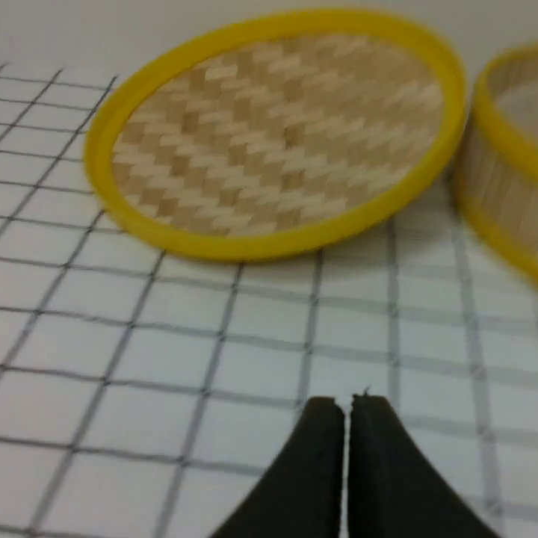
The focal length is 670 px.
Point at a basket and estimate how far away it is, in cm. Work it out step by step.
Pixel: (273, 137)
Edges: (91, 183), (465, 87)
Span in pixels = sqrt((465 - 91)^2 + (183 - 87)^2) = 386 px
Actual span ≈ 25.2 cm
Depth = focal length * actual span / span in pixels = 670 * 25.2 / 386 = 43.7 cm
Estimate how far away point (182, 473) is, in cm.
28.8
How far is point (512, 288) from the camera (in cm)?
43.4
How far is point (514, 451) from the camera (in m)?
0.333
